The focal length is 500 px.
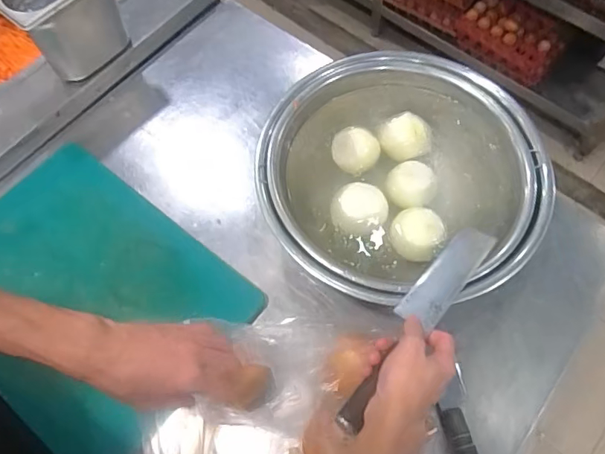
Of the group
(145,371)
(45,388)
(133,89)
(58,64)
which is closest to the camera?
(145,371)

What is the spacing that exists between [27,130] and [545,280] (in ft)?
2.550

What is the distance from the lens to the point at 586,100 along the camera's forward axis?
1571mm

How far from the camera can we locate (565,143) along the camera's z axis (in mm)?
1645

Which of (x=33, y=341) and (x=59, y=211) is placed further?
(x=59, y=211)

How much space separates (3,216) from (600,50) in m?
1.627

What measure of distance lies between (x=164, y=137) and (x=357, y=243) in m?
0.373

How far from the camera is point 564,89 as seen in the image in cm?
162.8

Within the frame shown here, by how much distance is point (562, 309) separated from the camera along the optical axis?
657 millimetres

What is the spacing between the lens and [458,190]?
66.3 centimetres

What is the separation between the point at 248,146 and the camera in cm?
77.4

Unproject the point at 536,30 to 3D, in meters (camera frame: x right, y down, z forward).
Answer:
(0.712, -0.598, 1.508)

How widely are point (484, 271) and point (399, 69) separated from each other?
12.45 inches

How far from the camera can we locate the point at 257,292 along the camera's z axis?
664mm

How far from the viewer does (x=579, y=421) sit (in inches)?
51.96

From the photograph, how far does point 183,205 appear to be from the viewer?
73.4 cm

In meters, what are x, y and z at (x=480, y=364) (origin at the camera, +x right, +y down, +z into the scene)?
(0.232, 0.179, 0.647)

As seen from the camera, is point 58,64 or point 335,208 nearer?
point 335,208

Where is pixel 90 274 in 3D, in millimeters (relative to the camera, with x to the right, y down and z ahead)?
(-282, 63, 659)

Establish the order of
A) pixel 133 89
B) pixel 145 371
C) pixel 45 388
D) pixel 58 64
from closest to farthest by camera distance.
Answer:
1. pixel 145 371
2. pixel 45 388
3. pixel 58 64
4. pixel 133 89

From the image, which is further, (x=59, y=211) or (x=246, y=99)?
(x=246, y=99)

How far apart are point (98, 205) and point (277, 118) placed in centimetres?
28.3

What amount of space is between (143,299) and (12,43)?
2.040 ft
